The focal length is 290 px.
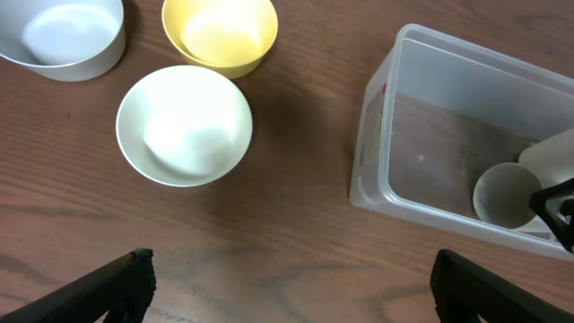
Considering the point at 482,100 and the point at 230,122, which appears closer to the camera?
the point at 230,122

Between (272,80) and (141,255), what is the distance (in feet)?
0.950

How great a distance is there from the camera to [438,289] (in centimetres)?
8.8

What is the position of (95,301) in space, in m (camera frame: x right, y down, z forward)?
(-0.048, 0.035, 0.071)

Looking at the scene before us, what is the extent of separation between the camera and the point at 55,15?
312 mm

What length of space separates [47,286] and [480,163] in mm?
491

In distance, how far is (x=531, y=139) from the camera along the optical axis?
0.408 m

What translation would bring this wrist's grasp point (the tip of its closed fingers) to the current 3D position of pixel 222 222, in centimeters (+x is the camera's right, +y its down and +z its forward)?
(-6.6, 2.7, 20.0)

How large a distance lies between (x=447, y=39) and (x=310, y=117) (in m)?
0.160

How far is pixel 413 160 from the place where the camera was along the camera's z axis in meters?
0.359

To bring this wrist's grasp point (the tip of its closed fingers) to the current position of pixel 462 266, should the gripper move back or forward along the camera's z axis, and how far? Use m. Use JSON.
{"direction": "back", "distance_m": 0.017}

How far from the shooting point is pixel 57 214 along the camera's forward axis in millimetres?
267

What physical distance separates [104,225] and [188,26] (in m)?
0.236

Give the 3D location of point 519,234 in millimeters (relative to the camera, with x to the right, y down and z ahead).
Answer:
(199, 63, 248)

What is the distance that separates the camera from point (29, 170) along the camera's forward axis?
0.272m

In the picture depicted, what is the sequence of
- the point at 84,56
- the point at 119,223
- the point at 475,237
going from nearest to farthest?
the point at 119,223, the point at 84,56, the point at 475,237

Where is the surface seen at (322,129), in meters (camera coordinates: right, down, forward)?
(0.040, -0.038, 0.346)

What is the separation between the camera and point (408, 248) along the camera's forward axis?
329 mm

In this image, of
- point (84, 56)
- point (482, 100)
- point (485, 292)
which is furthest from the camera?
point (482, 100)

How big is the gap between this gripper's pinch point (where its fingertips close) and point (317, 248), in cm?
22.2

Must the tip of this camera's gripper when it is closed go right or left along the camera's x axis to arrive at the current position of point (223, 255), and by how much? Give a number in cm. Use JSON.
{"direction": "left", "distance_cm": 6.3}

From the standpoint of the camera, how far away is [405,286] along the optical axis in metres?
0.316

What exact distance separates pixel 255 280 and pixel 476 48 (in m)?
0.323

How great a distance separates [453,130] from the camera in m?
0.384

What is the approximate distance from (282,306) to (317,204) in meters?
0.108

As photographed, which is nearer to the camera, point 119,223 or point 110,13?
point 119,223
